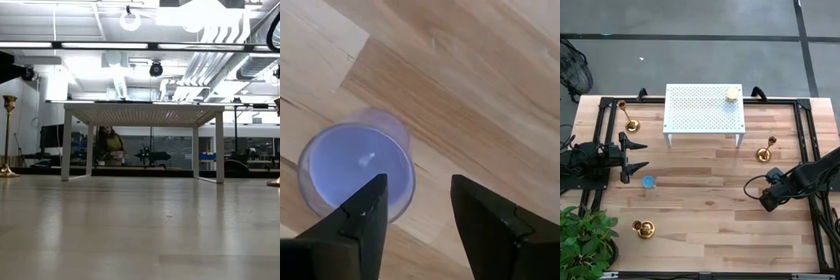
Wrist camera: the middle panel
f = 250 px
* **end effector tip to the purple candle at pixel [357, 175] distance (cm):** 3.6
